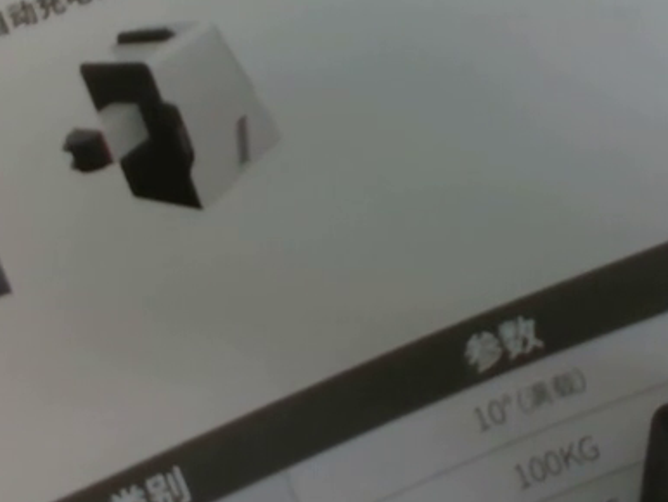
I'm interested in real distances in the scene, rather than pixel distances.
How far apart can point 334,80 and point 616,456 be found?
0.052 meters

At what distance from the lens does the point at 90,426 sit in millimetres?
113

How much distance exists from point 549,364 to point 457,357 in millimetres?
10

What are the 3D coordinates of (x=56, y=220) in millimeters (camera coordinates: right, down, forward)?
(-30, -3, 112)

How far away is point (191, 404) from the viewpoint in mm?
114

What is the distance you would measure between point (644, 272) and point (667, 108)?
0.75 inches

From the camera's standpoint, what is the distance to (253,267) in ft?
0.375

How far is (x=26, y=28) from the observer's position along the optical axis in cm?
11.2

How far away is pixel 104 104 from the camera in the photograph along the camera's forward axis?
11.2 centimetres

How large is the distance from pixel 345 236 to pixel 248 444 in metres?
0.025

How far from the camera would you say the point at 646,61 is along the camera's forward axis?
0.121m

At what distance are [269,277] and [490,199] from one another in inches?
1.03

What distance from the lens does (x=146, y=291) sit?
0.113m

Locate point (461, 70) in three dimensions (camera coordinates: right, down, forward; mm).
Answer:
(14, -20, 117)

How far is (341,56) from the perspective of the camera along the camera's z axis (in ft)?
0.380

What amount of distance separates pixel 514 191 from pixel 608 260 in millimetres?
13

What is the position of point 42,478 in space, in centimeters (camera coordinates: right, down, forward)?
(-3.1, 2.4, 11.3)

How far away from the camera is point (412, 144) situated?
116 mm
